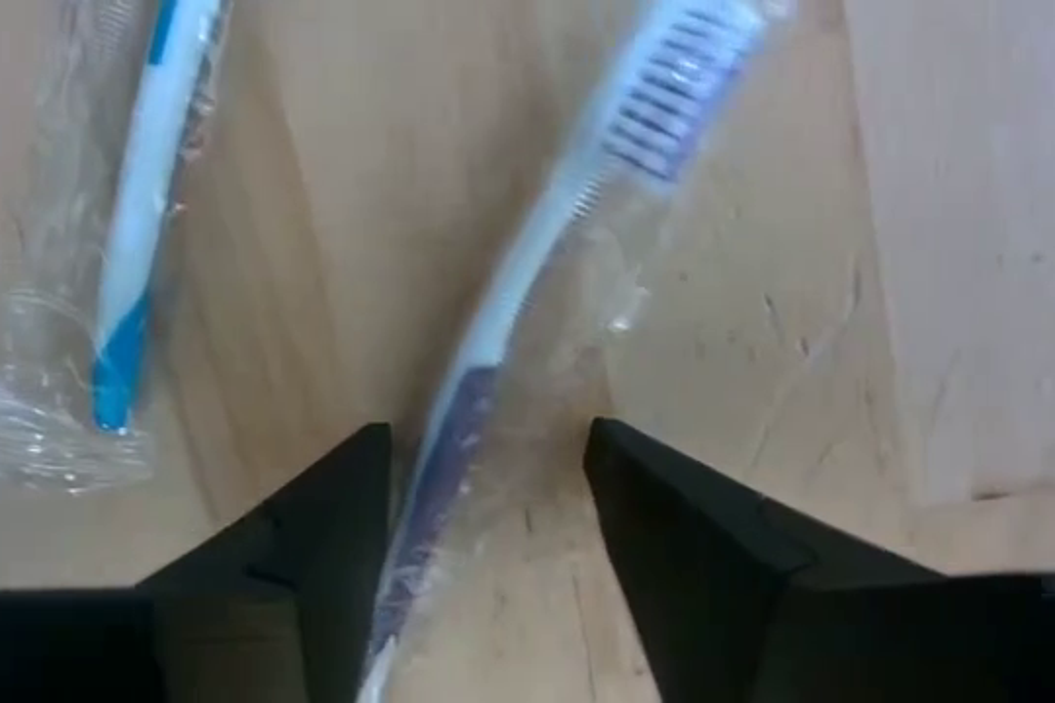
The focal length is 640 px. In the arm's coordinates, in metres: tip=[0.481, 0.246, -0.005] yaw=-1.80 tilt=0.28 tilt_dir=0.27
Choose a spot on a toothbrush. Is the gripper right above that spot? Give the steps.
Toothbrush: at (116, 352)
Spot straight below the gripper: (505, 453)
Offset right in the picture ≈ -0.061 m
Offset up in the picture ≈ 0.019 m
Picture right, in the arm's axes = (cos(yaw), sin(yaw)) = (cos(-1.80), sin(-1.80)) = (-0.227, -0.974)
Picture up, in the arm's axes = (-sin(yaw), cos(yaw)) = (0.974, -0.227)
Move = offset right · picture right + offset up · picture up = -0.061 · (-0.227, -0.974) + 0.019 · (0.974, -0.227) = (0.032, 0.055) m
Target = tip + move = (0.481, 0.246) + (0.032, 0.055) = (0.513, 0.301) m
Length of the move = √(0.032² + 0.055²) = 0.064 m
Lined up (within 0.02 m)? 0.064 ≥ 0.02, so no
